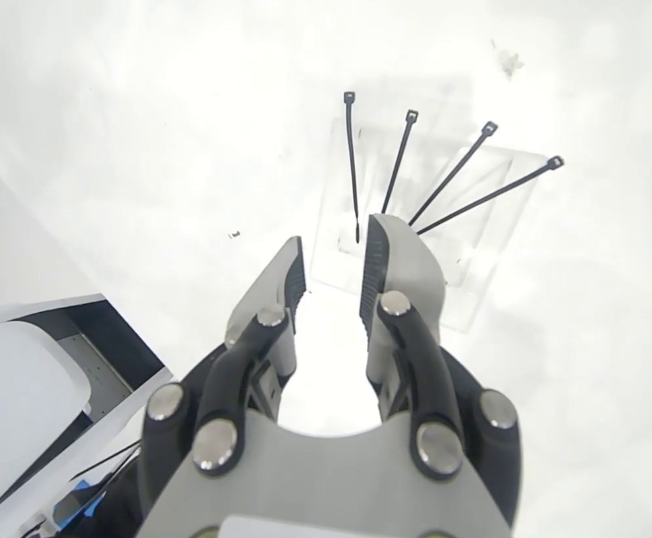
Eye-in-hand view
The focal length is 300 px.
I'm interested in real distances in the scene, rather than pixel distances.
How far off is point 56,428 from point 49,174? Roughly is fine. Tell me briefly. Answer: Roughly 28 centimeters in a straight line.
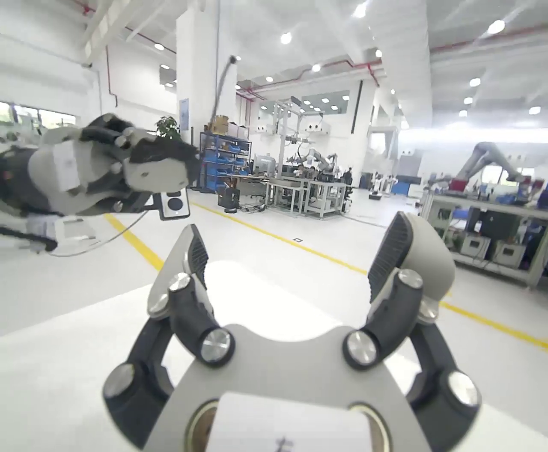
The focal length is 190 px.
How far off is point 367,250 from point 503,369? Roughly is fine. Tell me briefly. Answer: Roughly 176 centimeters in a straight line.
